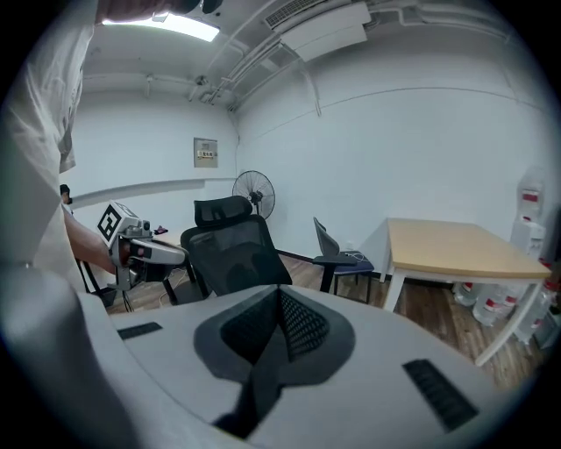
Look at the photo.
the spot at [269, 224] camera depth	2.3 m
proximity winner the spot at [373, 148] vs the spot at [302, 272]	the spot at [373, 148]
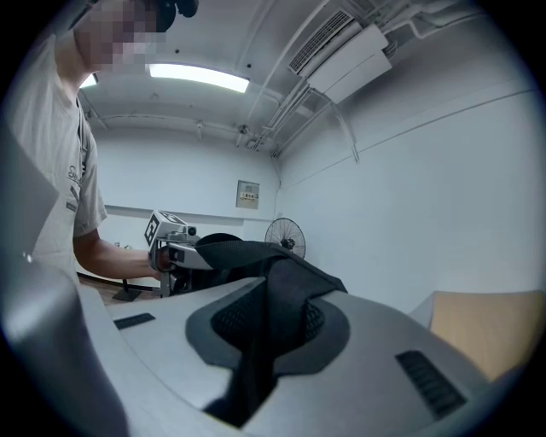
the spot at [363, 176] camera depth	1.2 m
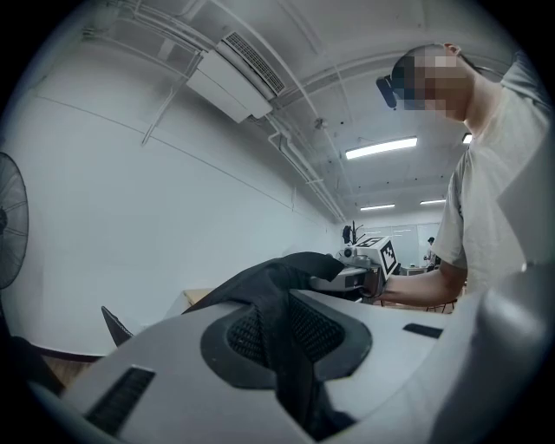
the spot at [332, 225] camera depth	5.0 m
